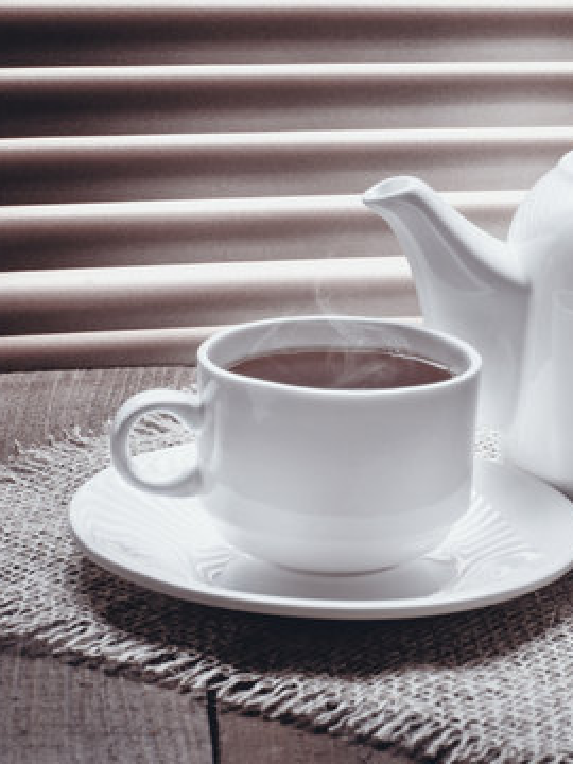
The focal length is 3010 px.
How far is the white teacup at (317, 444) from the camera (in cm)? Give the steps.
Endpoints: (109, 444), (474, 444)
Physical span ≈ 11.1 cm
Span in pixels = 474 − 109 = 365 px
Depth = focal length × physical span / span in pixels = 3010 × 11.1 / 365 = 91.5 cm
